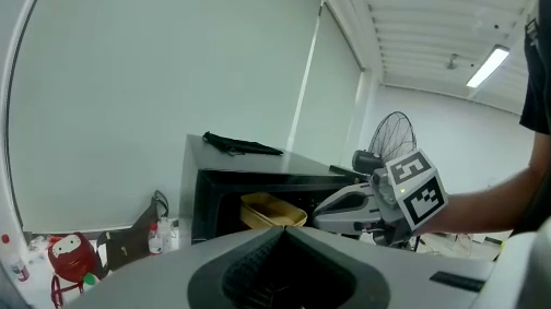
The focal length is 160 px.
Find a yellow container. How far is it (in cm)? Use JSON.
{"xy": [270, 213], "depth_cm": 45.7}
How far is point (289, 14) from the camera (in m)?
1.169
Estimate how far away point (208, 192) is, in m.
0.205
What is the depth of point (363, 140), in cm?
308.6
